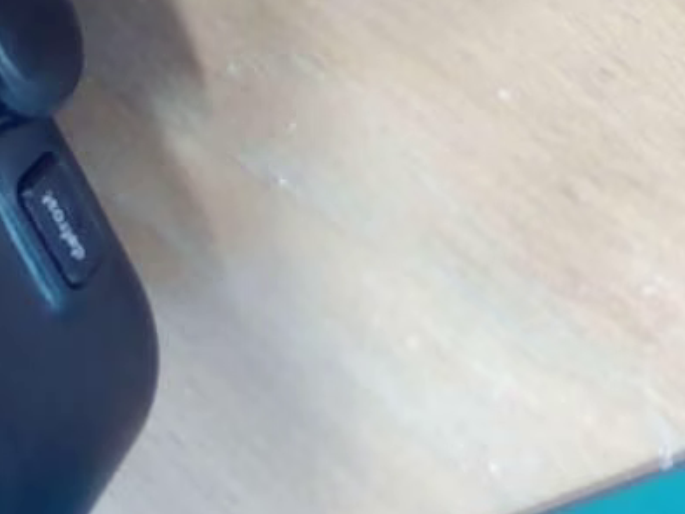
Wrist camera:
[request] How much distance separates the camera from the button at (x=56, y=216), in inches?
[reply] Close to 11.2 in.
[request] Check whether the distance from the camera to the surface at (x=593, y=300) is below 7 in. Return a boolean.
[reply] False
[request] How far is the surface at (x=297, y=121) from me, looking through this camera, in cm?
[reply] It's roughly 31.6 cm from the lens.
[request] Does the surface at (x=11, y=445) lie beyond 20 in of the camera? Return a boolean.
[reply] False
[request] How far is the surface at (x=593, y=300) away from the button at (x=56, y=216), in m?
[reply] They're about 0.129 m apart.
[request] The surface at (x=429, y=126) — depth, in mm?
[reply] About 305 mm.
